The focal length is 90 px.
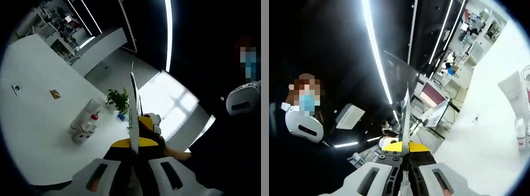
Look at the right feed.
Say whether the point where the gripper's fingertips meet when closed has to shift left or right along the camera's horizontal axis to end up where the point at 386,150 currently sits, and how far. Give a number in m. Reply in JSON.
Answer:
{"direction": "left", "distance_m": 0.031}

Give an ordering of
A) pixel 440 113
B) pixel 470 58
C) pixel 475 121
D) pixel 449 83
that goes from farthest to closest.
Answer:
pixel 449 83, pixel 470 58, pixel 440 113, pixel 475 121

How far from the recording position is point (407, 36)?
2476mm

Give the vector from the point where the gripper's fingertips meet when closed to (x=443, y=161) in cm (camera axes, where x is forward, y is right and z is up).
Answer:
(22.0, 19.5, -26.2)

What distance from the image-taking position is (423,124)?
2.900ft

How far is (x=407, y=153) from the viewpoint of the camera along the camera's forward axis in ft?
0.25

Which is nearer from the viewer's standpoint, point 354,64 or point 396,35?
point 354,64

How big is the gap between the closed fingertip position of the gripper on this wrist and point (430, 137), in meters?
1.79

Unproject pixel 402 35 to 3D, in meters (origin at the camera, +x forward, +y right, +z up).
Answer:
(2.280, -0.088, 2.225)

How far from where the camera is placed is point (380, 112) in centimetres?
444.5

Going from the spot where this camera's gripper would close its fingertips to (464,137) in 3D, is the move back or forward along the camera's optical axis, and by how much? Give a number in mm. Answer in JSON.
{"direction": "forward", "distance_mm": 216}

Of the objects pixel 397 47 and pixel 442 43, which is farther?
pixel 442 43

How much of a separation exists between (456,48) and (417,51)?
2705 mm

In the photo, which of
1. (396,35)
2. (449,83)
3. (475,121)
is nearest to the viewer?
(475,121)

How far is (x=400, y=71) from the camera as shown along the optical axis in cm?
69.7

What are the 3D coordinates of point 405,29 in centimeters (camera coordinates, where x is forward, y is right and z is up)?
(214.5, 3.5, 242.6)

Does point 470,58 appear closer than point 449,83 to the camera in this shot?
Yes

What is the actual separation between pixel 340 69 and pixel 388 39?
1.62m

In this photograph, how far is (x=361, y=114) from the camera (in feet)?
9.45

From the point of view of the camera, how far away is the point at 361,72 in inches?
86.37

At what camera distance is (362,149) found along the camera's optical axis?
4.83 metres

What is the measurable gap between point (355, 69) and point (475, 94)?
2.52 m

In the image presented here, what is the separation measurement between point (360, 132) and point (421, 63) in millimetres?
5114

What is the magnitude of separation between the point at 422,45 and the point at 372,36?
2.87 m

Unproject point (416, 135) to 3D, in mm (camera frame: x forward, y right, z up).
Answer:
(1755, 252, -724)

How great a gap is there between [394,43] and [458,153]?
3055mm

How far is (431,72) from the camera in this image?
532.7 centimetres
